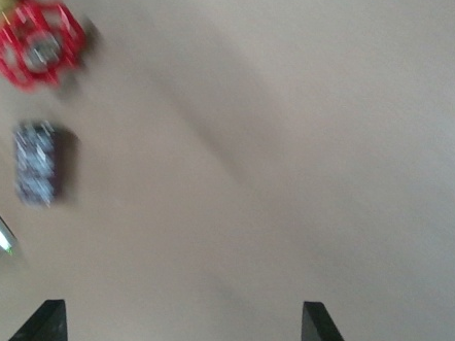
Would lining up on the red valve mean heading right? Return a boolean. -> false
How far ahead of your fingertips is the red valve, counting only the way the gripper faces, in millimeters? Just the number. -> 50
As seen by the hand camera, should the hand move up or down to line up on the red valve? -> up
